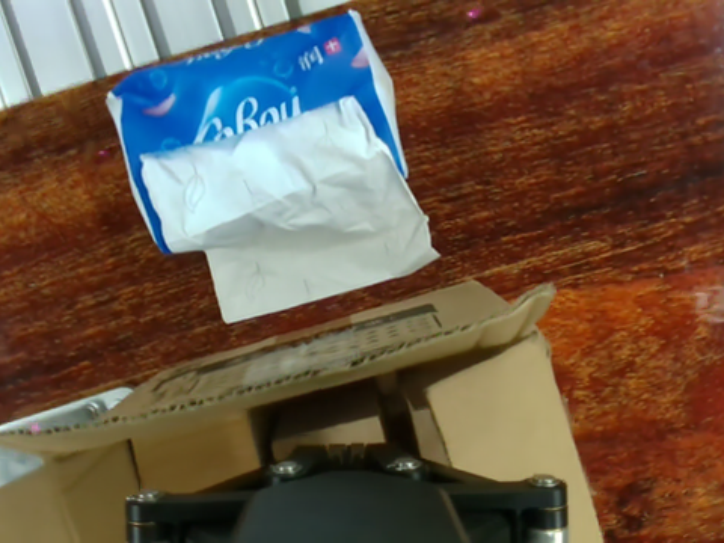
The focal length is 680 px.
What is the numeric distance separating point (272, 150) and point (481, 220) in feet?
0.451

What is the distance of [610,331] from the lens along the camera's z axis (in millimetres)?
424

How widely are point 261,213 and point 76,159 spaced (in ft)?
0.429

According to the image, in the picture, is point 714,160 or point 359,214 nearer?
point 359,214

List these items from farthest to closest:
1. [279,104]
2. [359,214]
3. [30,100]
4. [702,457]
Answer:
[702,457], [30,100], [359,214], [279,104]

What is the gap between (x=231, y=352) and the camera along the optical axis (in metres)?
0.404

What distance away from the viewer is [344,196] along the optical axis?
14.50 inches

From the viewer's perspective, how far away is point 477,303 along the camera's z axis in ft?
1.157

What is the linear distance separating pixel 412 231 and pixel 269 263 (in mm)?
89

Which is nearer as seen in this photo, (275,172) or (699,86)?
(275,172)

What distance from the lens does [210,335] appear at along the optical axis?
420 millimetres

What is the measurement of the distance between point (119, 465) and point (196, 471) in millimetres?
38

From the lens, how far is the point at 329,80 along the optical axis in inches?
14.07

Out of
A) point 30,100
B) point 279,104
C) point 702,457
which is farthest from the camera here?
point 702,457

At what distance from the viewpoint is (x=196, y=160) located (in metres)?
0.362

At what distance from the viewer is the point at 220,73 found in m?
0.362

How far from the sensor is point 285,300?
41.7 cm

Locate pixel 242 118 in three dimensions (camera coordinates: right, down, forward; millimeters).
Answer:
(-63, -80, 356)

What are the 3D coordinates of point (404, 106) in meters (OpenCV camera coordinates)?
(0.026, -0.099, 0.409)

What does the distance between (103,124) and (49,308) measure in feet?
0.383

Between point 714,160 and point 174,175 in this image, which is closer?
point 174,175

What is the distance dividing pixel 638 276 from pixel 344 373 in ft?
0.853

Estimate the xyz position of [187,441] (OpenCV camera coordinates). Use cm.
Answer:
(-9.1, 8.9, 35.4)
